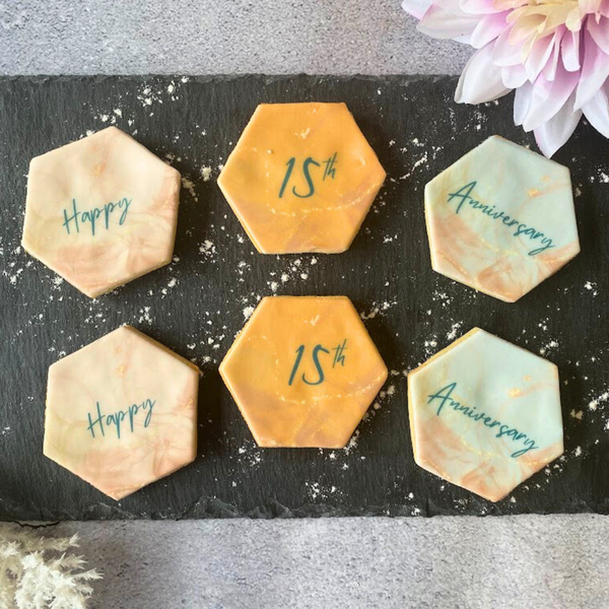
Guess how far the pink and white petal seen at (x=558, y=128) is from the lens. Measure in m. A rough figure will do. 0.34 m.
What's the camera's distance to the spot at pixel (x=122, y=506) in m? A rough figure will do. 0.35 m.
Along the viewing direction, how far away is the pale pink marbled biscuit seen at (x=115, y=393) in m? A rough figure will do. 0.34 m.
Depth to the spot at pixel (x=147, y=82), please. Measure in m. A rough figure will do. 0.36 m.
